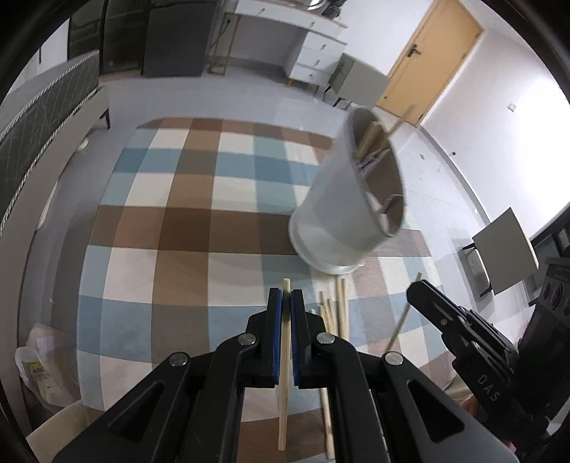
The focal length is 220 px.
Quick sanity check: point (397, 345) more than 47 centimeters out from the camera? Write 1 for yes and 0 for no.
0
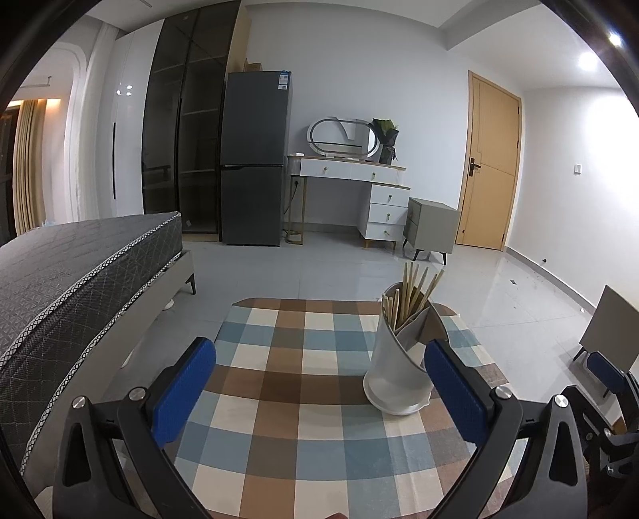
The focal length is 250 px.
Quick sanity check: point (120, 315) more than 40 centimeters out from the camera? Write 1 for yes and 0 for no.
1
